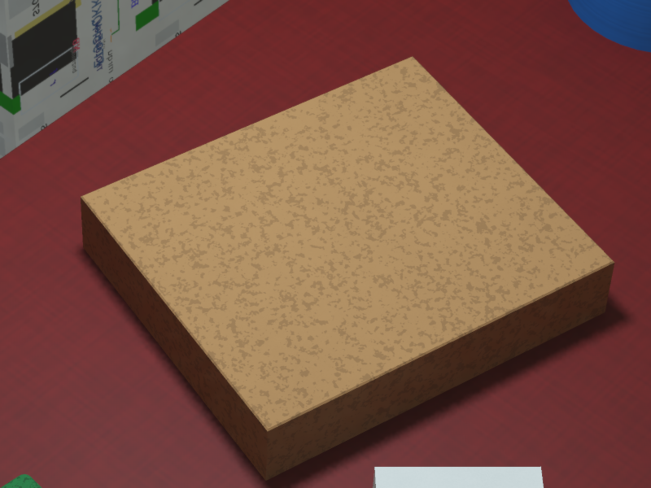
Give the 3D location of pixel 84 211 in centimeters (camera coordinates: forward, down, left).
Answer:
(112.8, -1.6, 11.8)

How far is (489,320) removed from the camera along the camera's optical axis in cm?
107.9

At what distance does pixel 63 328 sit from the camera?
3.656 feet

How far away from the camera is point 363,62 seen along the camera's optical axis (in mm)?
1253

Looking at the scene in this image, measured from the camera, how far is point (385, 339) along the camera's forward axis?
106.8 cm

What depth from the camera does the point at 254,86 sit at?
48.67 inches

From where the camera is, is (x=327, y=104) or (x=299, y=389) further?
(x=327, y=104)

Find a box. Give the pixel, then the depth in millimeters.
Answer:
(342, 263), 1100 millimeters

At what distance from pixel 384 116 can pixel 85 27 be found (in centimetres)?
113.0

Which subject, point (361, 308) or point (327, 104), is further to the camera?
point (327, 104)

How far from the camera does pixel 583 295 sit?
3.649 ft

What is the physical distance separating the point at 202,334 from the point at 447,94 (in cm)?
20.5

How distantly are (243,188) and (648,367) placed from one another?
215mm

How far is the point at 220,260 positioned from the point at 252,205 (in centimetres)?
4.0

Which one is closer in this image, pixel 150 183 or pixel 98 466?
pixel 98 466

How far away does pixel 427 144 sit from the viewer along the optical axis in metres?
1.157

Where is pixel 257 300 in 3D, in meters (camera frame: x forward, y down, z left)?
(1.081, 0.027, 0.032)

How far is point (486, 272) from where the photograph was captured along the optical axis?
110.0cm
